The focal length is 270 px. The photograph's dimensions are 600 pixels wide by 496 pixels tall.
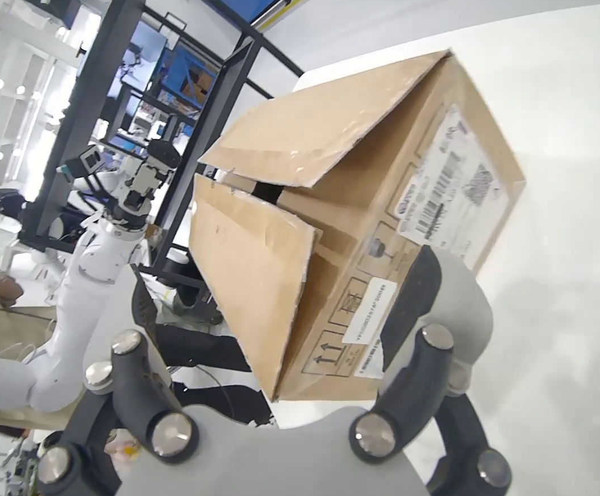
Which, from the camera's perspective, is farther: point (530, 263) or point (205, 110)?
point (205, 110)

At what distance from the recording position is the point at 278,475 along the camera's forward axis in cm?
5.6

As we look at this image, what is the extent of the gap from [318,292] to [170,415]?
0.416ft

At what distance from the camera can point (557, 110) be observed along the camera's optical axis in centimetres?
23.9

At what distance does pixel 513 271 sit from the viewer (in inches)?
9.34

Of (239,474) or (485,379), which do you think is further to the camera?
(485,379)

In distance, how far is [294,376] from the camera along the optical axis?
188 millimetres

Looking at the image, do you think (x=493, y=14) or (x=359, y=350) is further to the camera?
(x=493, y=14)

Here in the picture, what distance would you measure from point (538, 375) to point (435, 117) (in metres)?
0.203

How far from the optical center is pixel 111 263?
0.483 meters

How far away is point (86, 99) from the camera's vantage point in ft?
2.124

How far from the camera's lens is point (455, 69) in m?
0.157

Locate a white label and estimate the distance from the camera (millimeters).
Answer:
(452, 175), 192 millimeters

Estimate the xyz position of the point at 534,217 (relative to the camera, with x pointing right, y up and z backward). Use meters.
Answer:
(0.203, 0.024, -0.235)

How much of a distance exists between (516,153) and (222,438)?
32.7cm

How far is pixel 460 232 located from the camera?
0.222 m

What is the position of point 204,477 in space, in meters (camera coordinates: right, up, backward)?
(-0.020, -0.049, -0.056)
